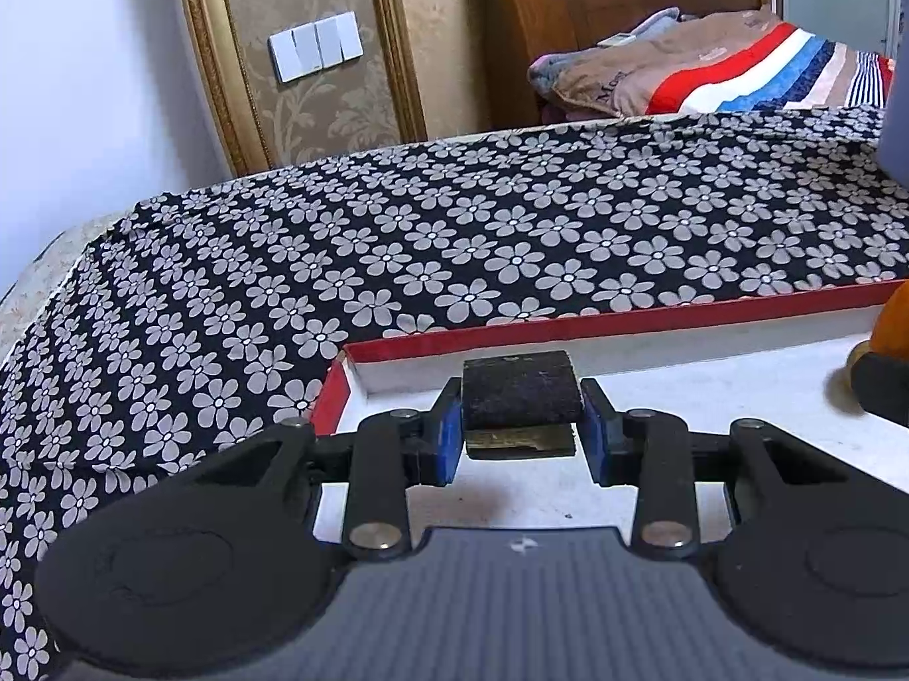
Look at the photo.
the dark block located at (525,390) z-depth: 5.3 in.
